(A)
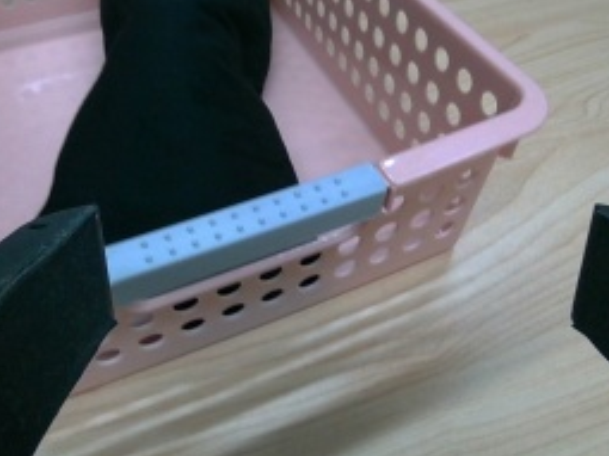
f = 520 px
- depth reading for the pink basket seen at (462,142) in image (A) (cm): 15.3
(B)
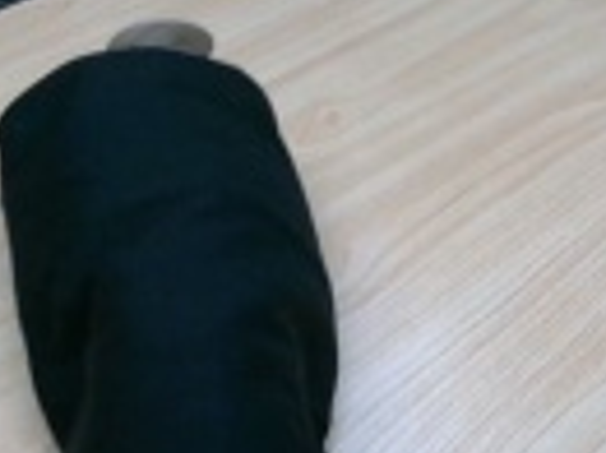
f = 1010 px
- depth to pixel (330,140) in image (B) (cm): 41.5
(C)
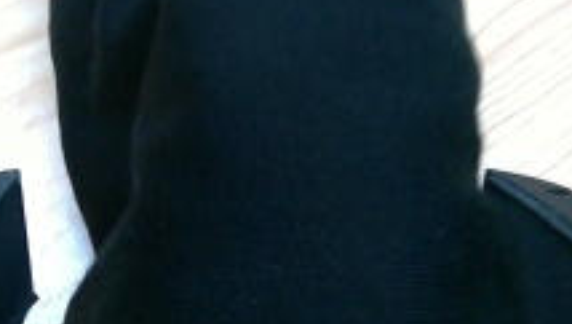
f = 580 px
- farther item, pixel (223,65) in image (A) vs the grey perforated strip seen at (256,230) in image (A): pixel (223,65) in image (A)
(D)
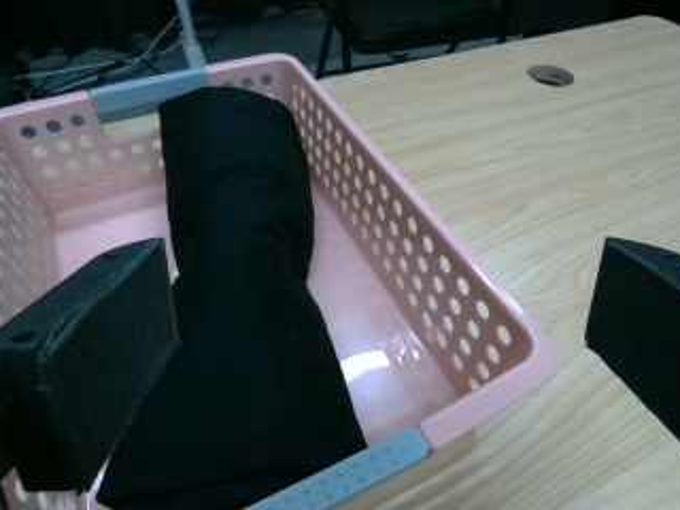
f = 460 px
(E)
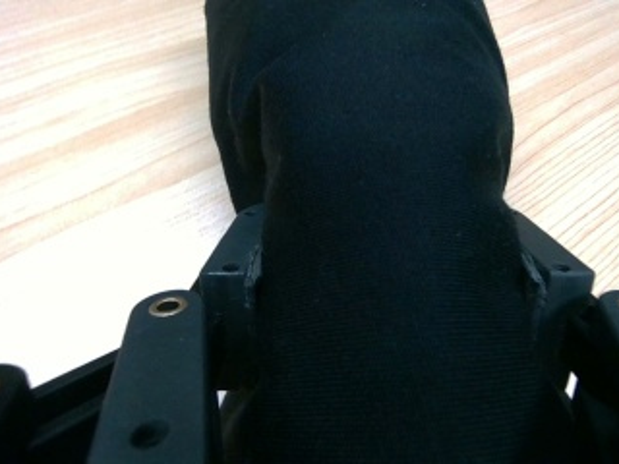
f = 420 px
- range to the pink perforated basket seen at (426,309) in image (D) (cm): 25.8
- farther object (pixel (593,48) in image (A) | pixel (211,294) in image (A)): pixel (593,48) in image (A)
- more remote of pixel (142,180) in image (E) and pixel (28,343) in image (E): pixel (142,180) in image (E)
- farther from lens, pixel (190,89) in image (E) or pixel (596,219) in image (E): pixel (190,89) in image (E)
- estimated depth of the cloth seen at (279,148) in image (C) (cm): 8.4
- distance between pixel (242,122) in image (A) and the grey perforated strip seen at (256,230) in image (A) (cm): 8.8
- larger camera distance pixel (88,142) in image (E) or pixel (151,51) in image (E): pixel (151,51) in image (E)
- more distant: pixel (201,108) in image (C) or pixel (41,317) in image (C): pixel (41,317) in image (C)
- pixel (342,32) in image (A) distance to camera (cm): 27.1
